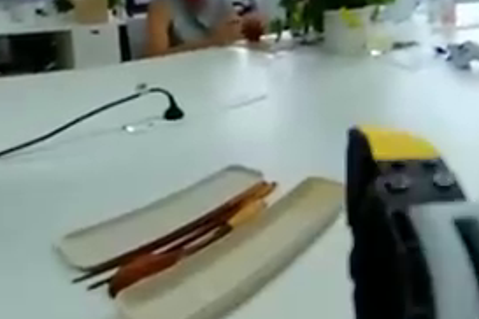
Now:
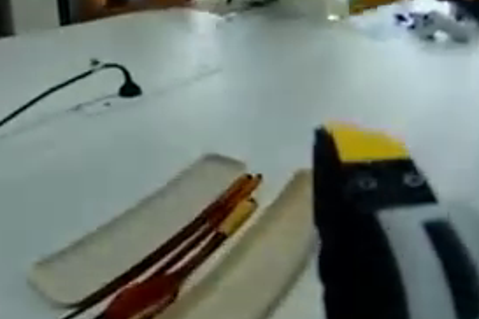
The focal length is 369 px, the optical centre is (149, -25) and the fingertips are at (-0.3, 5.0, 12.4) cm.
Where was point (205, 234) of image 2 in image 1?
[217, 224]
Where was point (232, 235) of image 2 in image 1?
[237, 226]
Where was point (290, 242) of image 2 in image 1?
[288, 234]
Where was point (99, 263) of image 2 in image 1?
[119, 239]
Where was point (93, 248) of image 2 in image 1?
[117, 227]
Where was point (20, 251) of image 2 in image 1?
[51, 226]
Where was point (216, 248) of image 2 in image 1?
[223, 234]
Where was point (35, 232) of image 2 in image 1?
[67, 214]
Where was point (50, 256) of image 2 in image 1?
[79, 230]
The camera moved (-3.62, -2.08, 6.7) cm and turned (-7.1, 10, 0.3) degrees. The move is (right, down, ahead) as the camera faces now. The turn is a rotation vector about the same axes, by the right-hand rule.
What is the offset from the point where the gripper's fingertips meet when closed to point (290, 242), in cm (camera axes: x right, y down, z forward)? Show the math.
Match in image 1: (288, 234)
Lens distortion: too large to triangulate
Depth by eye: about 22.2 cm
Right of the camera: about 11.4 cm
Down from the camera: about 21.5 cm
Offset = (right, down, depth) - fingertips = (11.4, 21.5, 22.2) - (-0.3, 5.0, 12.4) = (11.7, 16.5, 9.8) cm
Between the fingers? no
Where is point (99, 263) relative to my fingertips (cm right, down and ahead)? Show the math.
Match in image 1: (119, 239)
Lens distortion: too large to triangulate
Depth by eye: about 22.3 cm
Right of the camera: about -3.9 cm
Down from the camera: about 22.8 cm
Offset = (right, down, depth) - fingertips = (-3.9, 22.8, 22.3) - (-0.3, 5.0, 12.4) = (-3.6, 17.8, 9.9) cm
Between the fingers? no
